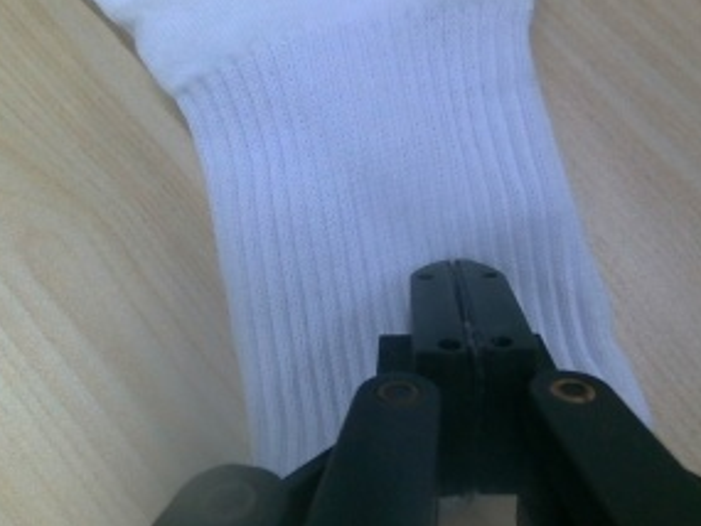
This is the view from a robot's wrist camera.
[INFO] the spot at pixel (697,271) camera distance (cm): 10.9
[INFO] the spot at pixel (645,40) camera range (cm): 11.3
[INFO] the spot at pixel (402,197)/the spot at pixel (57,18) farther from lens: spot at pixel (57,18)
